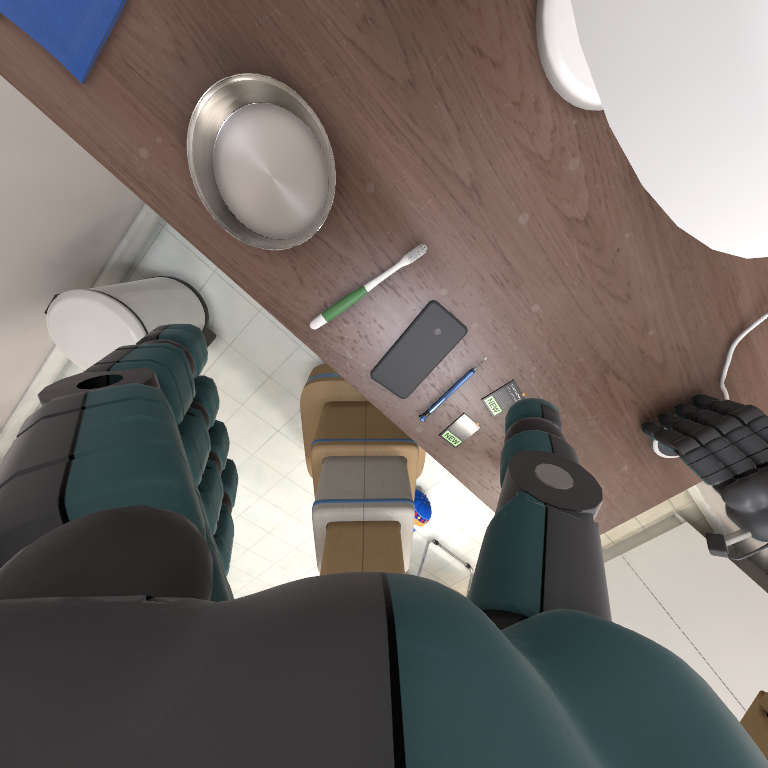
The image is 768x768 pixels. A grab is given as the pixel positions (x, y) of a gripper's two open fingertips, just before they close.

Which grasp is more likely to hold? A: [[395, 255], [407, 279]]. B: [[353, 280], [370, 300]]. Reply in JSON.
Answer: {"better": "B", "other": "slips"}

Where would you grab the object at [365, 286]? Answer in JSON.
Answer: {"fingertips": [[358, 276], [373, 298]]}

